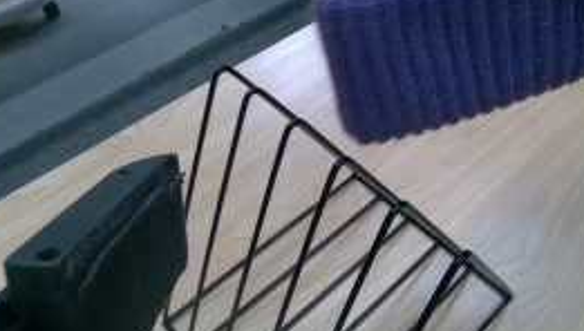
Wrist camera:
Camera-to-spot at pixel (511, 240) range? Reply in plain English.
I'd estimate 361 mm.
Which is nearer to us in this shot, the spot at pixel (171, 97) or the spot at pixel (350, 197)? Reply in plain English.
The spot at pixel (350, 197), it seems.
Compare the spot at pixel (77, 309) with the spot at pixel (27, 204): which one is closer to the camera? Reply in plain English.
It looks like the spot at pixel (77, 309) is nearer.
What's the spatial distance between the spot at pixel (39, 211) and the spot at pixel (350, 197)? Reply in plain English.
Approximately 264 mm.
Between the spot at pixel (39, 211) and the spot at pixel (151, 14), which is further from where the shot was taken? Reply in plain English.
Farther: the spot at pixel (151, 14)
